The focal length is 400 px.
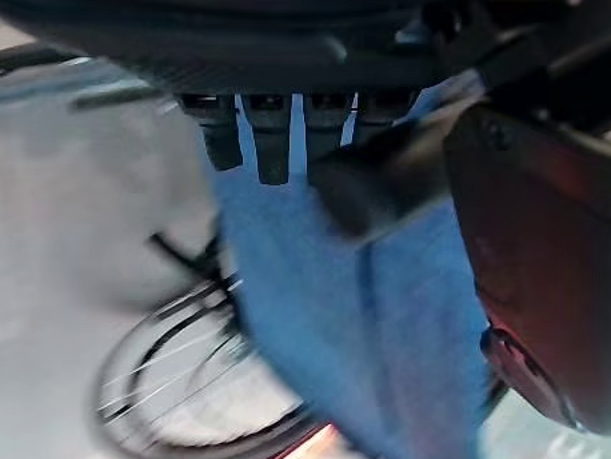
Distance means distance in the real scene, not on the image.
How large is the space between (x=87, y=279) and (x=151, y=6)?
816 millimetres

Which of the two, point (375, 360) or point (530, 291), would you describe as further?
point (375, 360)

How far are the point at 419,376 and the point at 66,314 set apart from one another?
2.194ft

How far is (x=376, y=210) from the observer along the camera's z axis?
9.9cm

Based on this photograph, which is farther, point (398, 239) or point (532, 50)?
point (398, 239)

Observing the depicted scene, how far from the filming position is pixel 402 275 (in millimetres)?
318

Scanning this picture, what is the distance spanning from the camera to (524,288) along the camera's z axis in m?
0.066

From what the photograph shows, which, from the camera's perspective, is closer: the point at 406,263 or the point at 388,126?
the point at 388,126

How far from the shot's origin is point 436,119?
106 millimetres

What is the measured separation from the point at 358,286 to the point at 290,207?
10.6 cm

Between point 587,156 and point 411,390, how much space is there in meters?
0.362

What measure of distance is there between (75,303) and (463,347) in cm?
71.3

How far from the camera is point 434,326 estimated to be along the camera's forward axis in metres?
0.307

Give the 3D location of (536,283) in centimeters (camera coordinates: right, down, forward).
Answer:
(3.7, 0.9, 6.4)

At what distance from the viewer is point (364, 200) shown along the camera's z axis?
0.099 m

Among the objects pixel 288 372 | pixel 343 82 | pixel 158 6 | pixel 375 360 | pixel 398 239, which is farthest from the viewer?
pixel 288 372

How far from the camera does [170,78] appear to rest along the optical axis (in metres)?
0.072

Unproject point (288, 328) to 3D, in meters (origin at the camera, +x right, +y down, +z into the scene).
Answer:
(-0.022, 0.135, 0.550)

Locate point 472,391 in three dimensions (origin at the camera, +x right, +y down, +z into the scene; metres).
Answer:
(0.123, 0.119, 0.294)

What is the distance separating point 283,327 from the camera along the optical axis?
1.849 feet

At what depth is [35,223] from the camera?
68.8 centimetres

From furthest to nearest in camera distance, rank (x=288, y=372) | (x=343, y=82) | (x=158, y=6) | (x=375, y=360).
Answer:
1. (x=288, y=372)
2. (x=375, y=360)
3. (x=343, y=82)
4. (x=158, y=6)

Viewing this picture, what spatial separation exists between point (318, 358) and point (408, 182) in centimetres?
45.3
